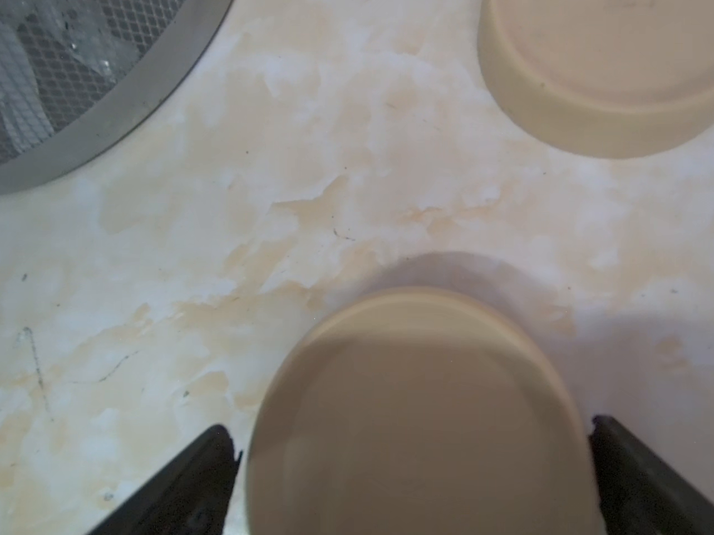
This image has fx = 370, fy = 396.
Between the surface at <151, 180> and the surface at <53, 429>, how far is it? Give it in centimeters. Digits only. 8.6
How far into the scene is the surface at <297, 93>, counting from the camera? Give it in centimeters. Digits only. 14.4
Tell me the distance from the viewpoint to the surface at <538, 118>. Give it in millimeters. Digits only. 106
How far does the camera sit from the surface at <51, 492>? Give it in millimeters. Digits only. 146
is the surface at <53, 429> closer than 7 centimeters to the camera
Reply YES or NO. NO.
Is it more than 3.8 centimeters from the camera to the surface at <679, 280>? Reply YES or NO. YES.
